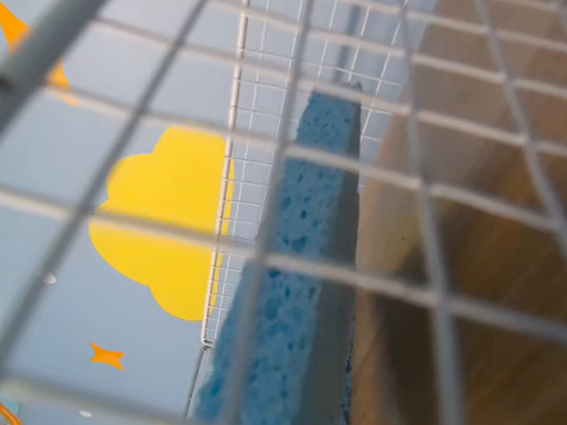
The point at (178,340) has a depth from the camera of 23.5 in.
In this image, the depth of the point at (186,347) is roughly 23.9 in.
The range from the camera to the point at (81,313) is 22.9 in.
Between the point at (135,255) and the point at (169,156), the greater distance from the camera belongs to the point at (135,255).
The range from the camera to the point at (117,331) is 23.5 in.
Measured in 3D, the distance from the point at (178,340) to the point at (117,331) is 2.9 in.
